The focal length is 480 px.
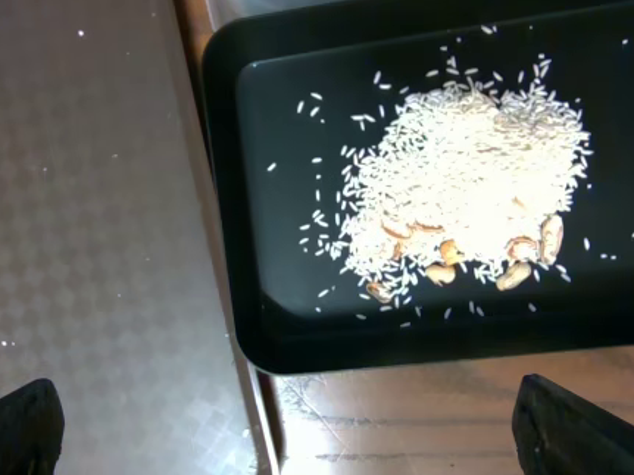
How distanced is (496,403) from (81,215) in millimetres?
276

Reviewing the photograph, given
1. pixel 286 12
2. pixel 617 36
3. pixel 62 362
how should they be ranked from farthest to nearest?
1. pixel 62 362
2. pixel 617 36
3. pixel 286 12

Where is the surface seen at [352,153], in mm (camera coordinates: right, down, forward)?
(20, -48, 280)

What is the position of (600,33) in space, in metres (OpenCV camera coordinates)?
(0.153, -0.111, 0.272)

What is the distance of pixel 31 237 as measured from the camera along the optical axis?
0.289 metres

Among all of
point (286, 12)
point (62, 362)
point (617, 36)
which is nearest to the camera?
point (286, 12)

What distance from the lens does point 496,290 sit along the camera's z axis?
28.1cm

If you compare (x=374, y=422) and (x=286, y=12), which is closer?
(x=286, y=12)

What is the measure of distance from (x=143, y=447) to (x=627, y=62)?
362 mm

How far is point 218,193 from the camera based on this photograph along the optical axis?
0.264 m

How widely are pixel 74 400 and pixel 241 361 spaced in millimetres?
115

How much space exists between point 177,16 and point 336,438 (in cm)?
27.2

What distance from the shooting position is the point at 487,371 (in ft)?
0.943

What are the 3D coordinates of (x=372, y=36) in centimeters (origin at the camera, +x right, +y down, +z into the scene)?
(3.1, -11.3, 27.2)

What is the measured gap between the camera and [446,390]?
11.37 inches

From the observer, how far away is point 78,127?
0.284 meters

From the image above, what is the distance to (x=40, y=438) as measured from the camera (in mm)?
83

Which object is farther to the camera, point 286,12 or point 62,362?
point 62,362

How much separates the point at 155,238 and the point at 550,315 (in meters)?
0.236

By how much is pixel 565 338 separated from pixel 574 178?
0.290ft

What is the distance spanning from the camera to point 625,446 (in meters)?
0.069

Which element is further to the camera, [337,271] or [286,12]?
[337,271]

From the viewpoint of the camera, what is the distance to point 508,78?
0.275m
